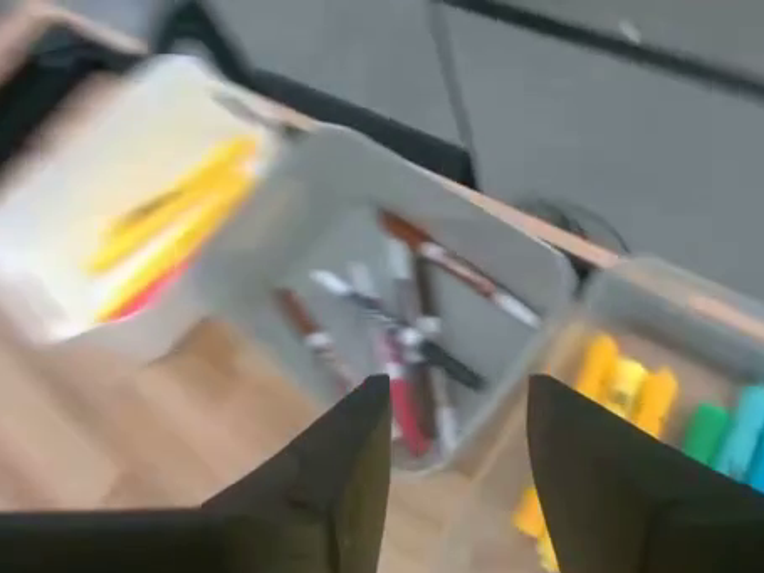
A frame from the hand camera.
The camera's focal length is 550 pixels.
[request] How far the fingers are from the green marker near column 709, row 422, in cm? Leave out the unit.
[reply] 23.7
[request] Determine how far the end effector tips are from the yellow marker near column 657, row 395. (Unit: cm) Leave out the unit.
[reply] 22.8
